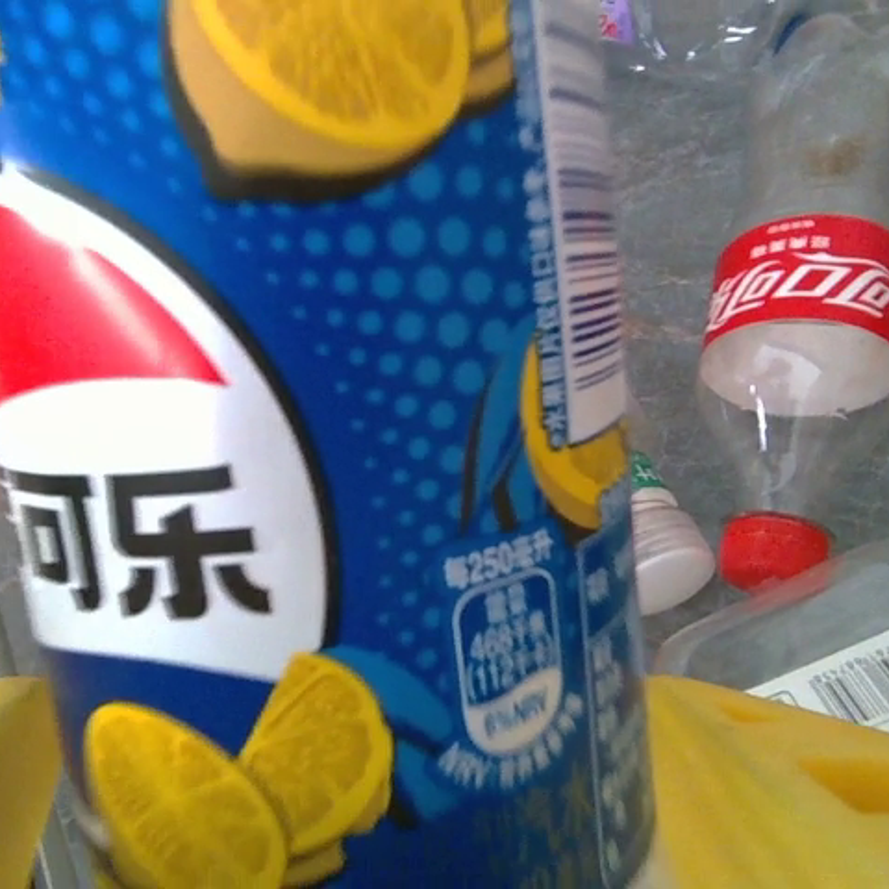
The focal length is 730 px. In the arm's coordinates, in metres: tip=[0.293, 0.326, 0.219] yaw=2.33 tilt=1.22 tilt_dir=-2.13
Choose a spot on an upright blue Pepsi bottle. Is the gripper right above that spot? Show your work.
Upright blue Pepsi bottle: pixel (299, 408)
Spot straight below the gripper: (345, 710)
Gap right in the image ≈ 0.026 m (measured in the arm's xy plane; from this camera angle, the point appears left of the landing spot)
Gap up in the image ≈ 0.006 m
Image right, in the arm's axes = (cos(yaw), sin(yaw)) = (cos(2.33), sin(2.33)) = (-0.688, 0.725)
Image up, in the arm's axes = (-sin(yaw), cos(yaw)) = (-0.725, -0.688)
Move = gap right * image right + gap up * image up = 0.026 * (-0.688, 0.725) + 0.006 * (-0.725, -0.688) = (-0.022, 0.015) m
Goal = tip + move = (0.293, 0.326) + (-0.022, 0.015) = (0.271, 0.341) m
Length of the move = sqrt((-0.022)^2 + 0.015^2) = 0.027 m
Lined up (within 0.02 m)? 0.027 >= 0.02, so no
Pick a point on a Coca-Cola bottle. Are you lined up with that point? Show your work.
Coca-Cola bottle: pixel (808, 297)
Spot straight below the gripper: (345, 710)
Gap right in the image ≈ 0.094 m
Gap up in the image ≈ 0.152 m
Image right, in the arm's axes = (cos(yaw), sin(yaw)) = (cos(2.33), sin(2.33)) = (-0.688, 0.725)
Image up, in the arm's axes = (-sin(yaw), cos(yaw)) = (-0.725, -0.688)
Move = gap right * image right + gap up * image up = 0.094 * (-0.688, 0.725) + 0.152 * (-0.725, -0.688) = (-0.175, -0.036) m
Goal = tip + move = (0.293, 0.326) + (-0.175, -0.036) = (0.118, 0.290) m
Length of the move = sqrt((-0.175)^2 + (-0.036)^2) = 0.179 m
Lined up (within 0.02 m)? 0.179 >= 0.02, so no
